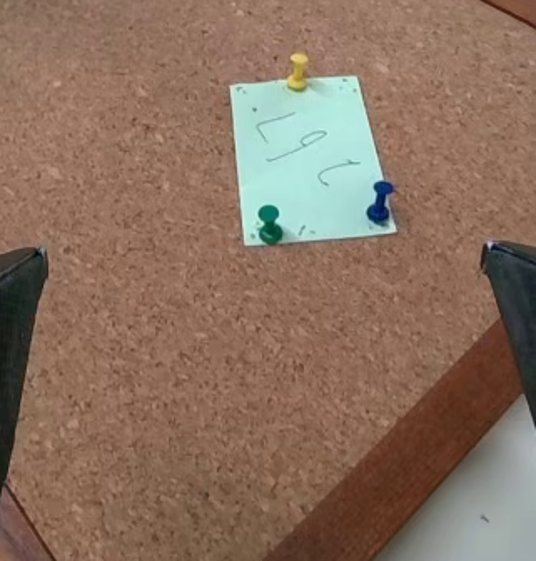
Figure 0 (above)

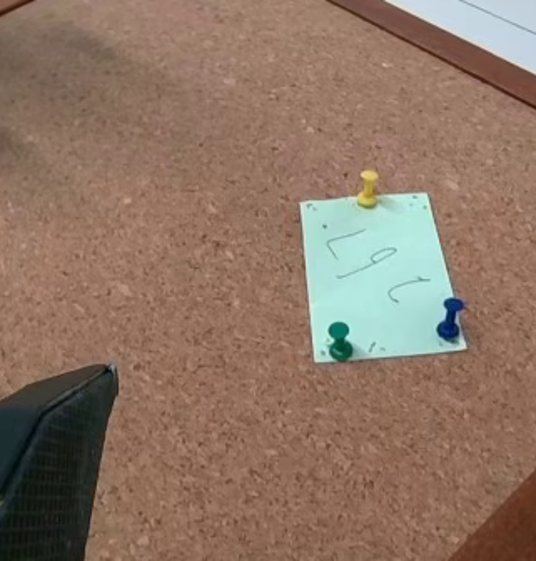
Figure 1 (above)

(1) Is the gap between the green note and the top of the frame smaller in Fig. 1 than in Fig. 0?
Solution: No.
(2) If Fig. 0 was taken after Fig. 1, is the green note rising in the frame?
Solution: Yes.
